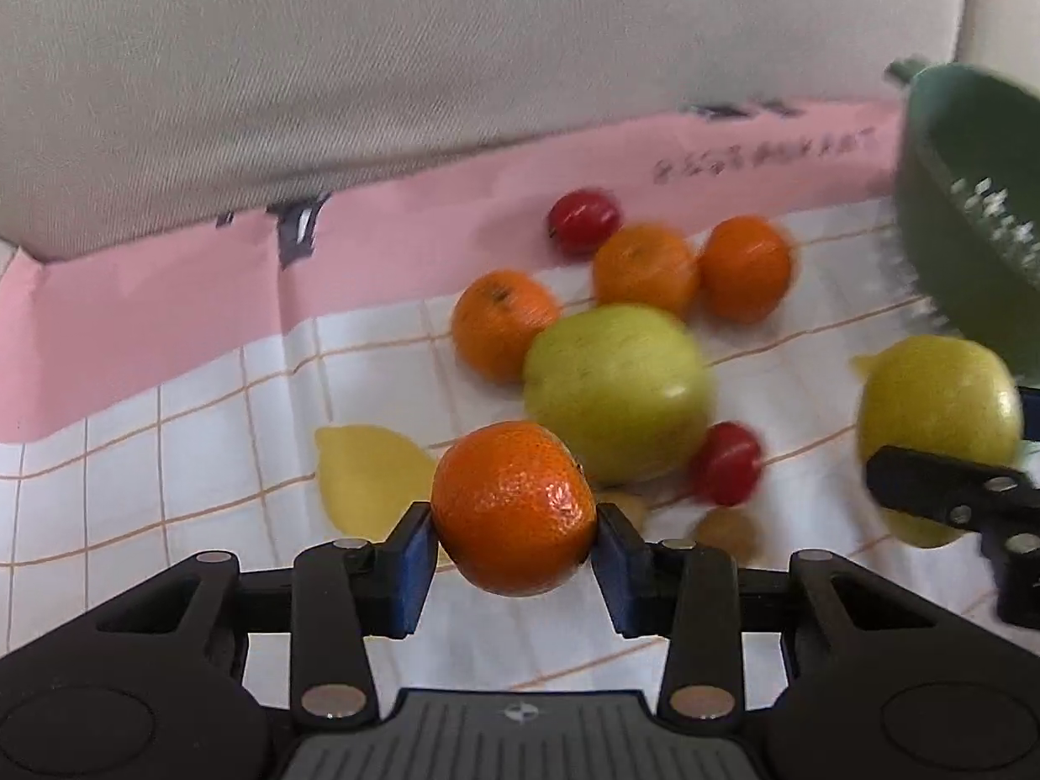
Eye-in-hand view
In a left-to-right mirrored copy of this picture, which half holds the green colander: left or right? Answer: Left
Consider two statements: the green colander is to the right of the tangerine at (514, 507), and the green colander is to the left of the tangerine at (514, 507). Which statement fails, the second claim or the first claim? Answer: The second claim
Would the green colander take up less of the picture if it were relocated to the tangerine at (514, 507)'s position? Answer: No
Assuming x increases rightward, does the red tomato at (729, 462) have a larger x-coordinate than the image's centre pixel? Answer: Yes
